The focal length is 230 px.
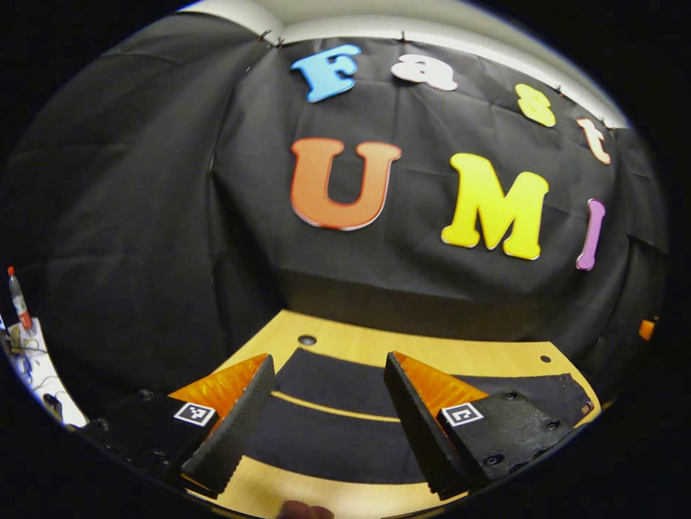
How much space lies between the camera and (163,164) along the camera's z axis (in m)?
0.450

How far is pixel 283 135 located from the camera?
2.039 feet

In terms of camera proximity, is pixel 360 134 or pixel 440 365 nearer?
pixel 440 365

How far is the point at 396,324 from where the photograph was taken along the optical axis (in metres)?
0.680

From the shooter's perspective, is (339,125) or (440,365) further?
(339,125)

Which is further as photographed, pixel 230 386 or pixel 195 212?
pixel 195 212

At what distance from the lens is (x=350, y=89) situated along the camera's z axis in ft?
1.878

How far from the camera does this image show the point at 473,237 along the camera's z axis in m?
0.585

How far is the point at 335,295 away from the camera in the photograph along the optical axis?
0.680 meters

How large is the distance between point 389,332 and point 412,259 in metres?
0.249

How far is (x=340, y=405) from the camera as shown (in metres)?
0.320

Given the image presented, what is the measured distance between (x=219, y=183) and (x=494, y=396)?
2.598ft

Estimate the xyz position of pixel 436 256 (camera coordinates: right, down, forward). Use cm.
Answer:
(25.4, -0.9, 60.9)

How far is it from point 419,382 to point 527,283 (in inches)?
28.99

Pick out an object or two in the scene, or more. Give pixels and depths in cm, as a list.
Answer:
- table (381, 346): 55.6 cm
- jeans (338, 393): 35.2 cm
- cloth wall (165, 215): 49.5 cm

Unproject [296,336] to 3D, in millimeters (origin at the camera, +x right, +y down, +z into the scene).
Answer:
(-124, 221, 546)

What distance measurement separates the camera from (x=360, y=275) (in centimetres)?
64.7

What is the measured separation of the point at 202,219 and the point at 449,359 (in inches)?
33.23
